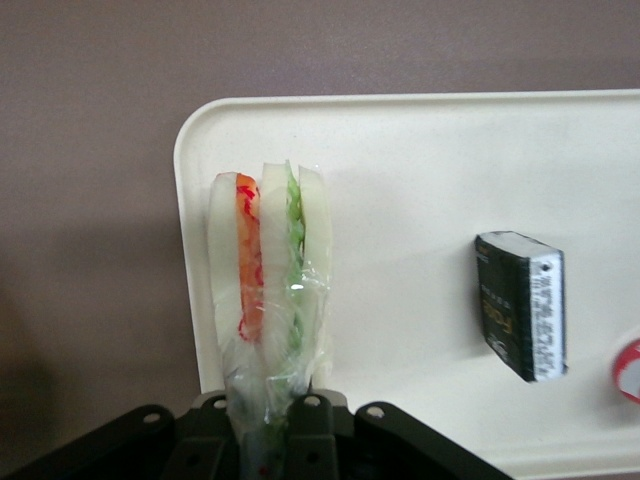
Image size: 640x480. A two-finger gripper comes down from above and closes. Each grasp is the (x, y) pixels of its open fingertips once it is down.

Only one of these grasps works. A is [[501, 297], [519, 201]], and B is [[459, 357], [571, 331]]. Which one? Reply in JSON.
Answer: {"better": "B", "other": "finger_hits_object"}

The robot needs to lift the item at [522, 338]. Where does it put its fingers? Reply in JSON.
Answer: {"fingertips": [[459, 316], [567, 283]]}

